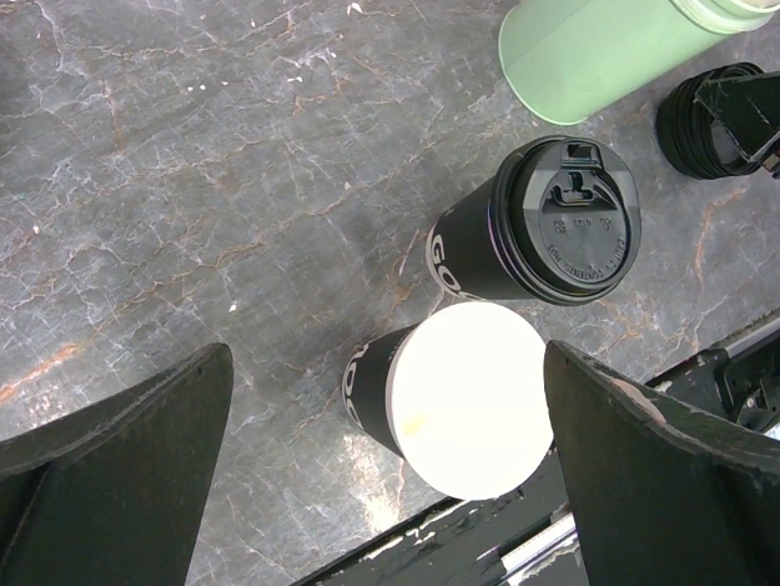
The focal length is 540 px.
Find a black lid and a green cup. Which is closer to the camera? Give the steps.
Black lid: at (573, 199), depth ~ 27.4 cm
Green cup: at (592, 39), depth ~ 34.4 cm
Compare the depths: 27.4 < 34.4
Closer: black lid
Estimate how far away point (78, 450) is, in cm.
7.8
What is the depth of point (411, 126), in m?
0.375
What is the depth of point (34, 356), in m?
0.269
